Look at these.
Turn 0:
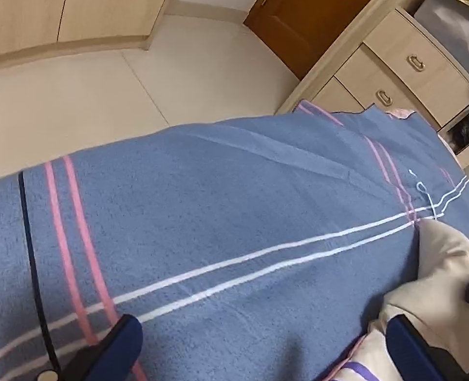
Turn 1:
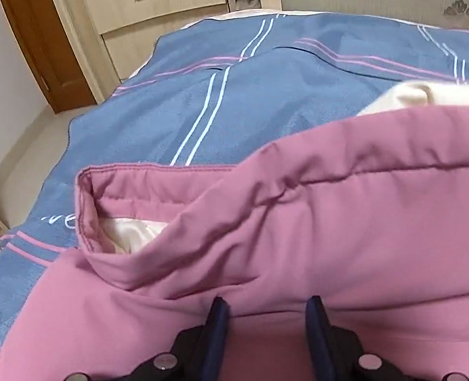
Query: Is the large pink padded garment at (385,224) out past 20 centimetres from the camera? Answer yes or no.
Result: no
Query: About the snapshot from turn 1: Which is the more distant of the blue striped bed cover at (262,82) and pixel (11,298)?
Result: the blue striped bed cover at (262,82)
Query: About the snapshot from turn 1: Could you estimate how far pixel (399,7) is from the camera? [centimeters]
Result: 55.9 centimetres
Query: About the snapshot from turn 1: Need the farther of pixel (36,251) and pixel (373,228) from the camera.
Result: pixel (36,251)
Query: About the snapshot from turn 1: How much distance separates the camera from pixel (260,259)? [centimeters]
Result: 10.8 centimetres
